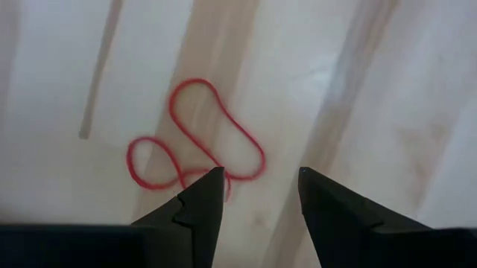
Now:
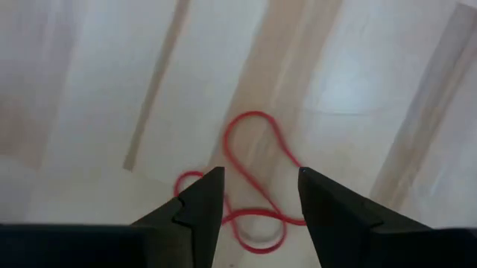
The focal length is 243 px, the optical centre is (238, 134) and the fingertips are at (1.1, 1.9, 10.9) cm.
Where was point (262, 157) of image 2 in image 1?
[206, 120]
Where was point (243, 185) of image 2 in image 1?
[190, 146]
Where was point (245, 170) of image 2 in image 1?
[191, 132]
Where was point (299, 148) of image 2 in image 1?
[238, 112]
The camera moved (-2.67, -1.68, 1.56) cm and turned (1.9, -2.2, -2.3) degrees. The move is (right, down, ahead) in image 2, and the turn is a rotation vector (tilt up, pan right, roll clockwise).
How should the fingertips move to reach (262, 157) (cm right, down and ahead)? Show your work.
Match in image 1: (206, 120)
Lens distortion: small
With the camera's turn undone = (206, 120) rotated by (-1.9, 2.2, 2.3) degrees = (216, 127)
Disparity in x = 216 - 262 = -46 px
Pixels from centre = 216 - 238 = -22 px
Depth = (focal length · move right - pixels from centre · move ahead) / disparity = (243 · (-2.67) - (-22) · 1.56) / (-46) = (-648.81 - (-34.32)) / (-46) = -614.49 / (-46) = 13.4 cm
Right of the camera = (x - centre x) · depth / focal length = (262 - 238) · 13.4 / 243 = 1.3 cm
Down from the camera = (y - centre y) · depth / focal length = (157 - 134) · 13.4 / 243 = 1.3 cm
Offset = (right, down, depth) - fingertips = (1.3, 1.3, 13.4) - (1.1, 1.9, 10.9) = (0.2, -0.6, 2.5) cm
Between the fingers? no
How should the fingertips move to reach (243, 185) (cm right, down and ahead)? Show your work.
Match in image 1: (190, 146)
Lens distortion: small
With the camera's turn undone = (190, 146) rotated by (-1.9, 2.2, 2.3) degrees = (199, 152)
Disparity in x = 199 - 243 = -44 px
Pixels from centre = 199 - 238 = -39 px
Depth = (focal length · move right - pixels from centre · move ahead) / disparity = (243 · (-2.67) - (-39) · 1.56) / (-44) = (-648.81 - (-60.84)) / (-44) = -587.97 / (-44) = 13.4 cm
Right of the camera = (x - centre x) · depth / focal length = (243 - 238) · 13.4 / 243 = 0.3 cm
Down from the camera = (y - centre y) · depth / focal length = (185 - 134) · 13.4 / 243 = 2.8 cm
Offset = (right, down, depth) - fingertips = (0.3, 2.8, 13.4) - (1.1, 1.9, 10.9) = (-0.8, 0.9, 2.5) cm
Between the fingers? no
